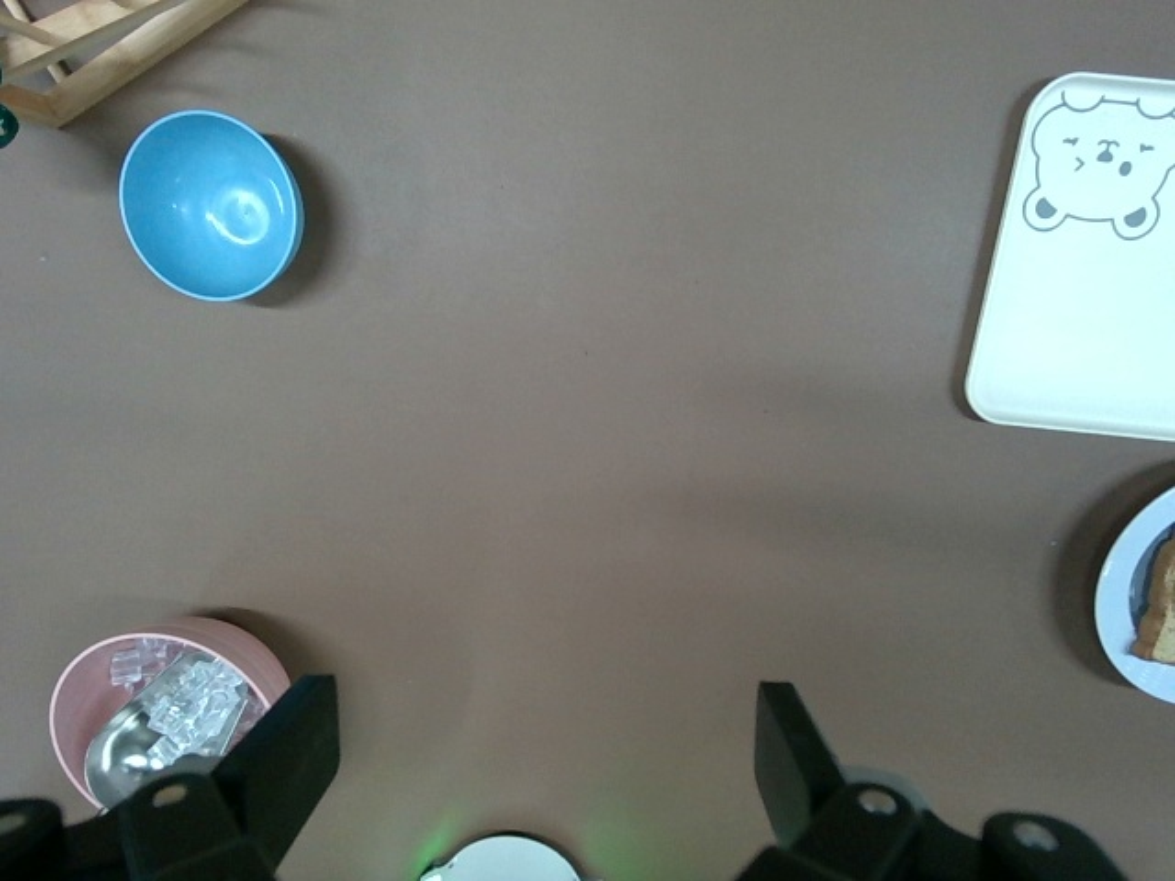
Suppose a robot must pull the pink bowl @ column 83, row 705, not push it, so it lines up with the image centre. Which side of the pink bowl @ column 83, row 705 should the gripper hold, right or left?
right
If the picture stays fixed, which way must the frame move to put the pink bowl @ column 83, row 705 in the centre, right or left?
left
